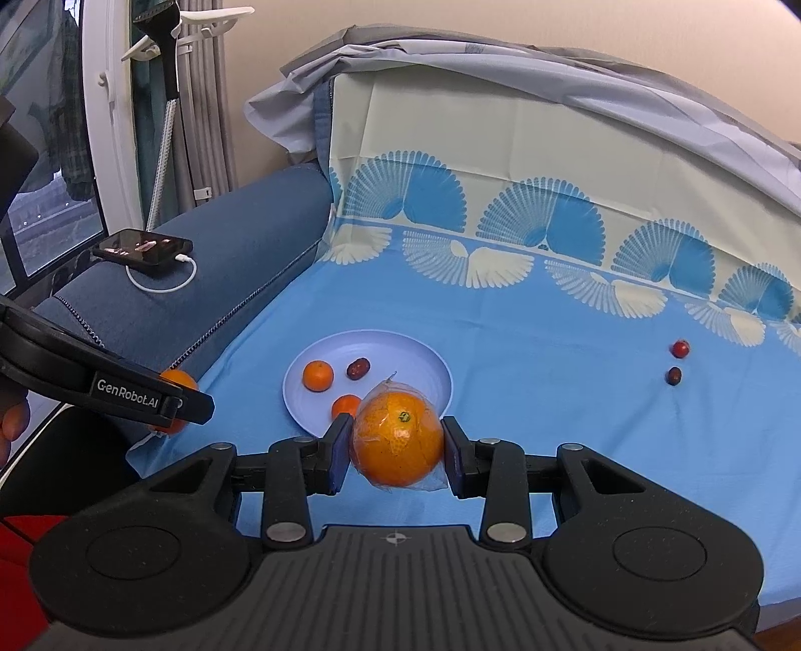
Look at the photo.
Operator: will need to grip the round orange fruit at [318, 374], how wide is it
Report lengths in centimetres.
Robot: My estimate is 3.9 centimetres.
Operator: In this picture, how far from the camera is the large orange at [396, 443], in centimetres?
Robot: Around 11.7 centimetres.
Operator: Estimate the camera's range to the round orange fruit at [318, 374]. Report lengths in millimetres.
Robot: 446 millimetres from the camera.
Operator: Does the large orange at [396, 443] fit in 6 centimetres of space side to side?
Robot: yep
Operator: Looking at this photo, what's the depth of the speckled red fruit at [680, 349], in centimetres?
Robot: Roughly 49.8 centimetres from the viewpoint.
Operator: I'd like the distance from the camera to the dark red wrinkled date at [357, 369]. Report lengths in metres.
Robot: Maybe 0.469 metres.
